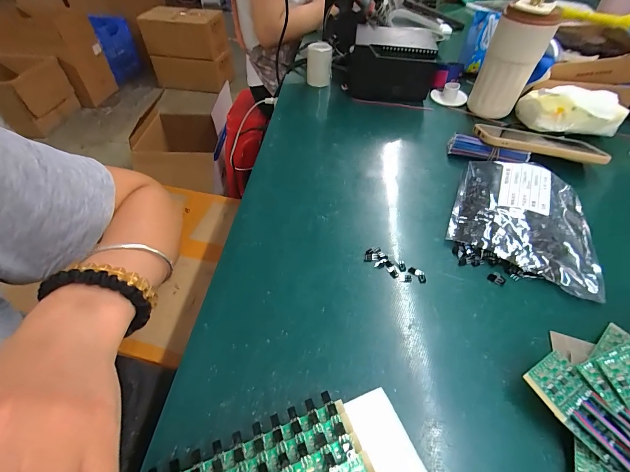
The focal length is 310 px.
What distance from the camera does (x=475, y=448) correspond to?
21.0 cm

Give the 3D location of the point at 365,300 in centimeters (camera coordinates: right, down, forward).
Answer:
(4.7, 6.0, 28.6)

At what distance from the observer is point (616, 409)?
0.210 metres

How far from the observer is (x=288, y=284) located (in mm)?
295

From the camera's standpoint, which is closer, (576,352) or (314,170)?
(576,352)

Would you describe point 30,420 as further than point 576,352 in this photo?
No

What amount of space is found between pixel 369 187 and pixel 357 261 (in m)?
0.123

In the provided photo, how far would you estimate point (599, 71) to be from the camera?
52.7cm

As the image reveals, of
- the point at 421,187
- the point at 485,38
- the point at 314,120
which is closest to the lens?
the point at 421,187

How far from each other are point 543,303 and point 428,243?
0.118m

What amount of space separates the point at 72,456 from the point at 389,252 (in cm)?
27.7

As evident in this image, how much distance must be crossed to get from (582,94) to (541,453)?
0.526 metres

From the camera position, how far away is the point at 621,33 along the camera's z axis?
0.594 metres

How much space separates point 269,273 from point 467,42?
0.684m

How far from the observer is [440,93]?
58.5cm

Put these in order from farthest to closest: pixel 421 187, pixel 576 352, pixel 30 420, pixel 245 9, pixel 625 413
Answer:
pixel 245 9 > pixel 421 187 > pixel 576 352 > pixel 625 413 > pixel 30 420

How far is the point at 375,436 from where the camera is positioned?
202 mm

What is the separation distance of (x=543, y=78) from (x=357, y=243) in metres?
0.465

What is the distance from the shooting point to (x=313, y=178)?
411 mm

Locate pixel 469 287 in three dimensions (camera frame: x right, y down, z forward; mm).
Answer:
(152, 51, 301)

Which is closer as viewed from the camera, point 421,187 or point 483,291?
point 483,291

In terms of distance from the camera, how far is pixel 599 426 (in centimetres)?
20.7

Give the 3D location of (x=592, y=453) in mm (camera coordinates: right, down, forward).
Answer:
(183, 143, 201)
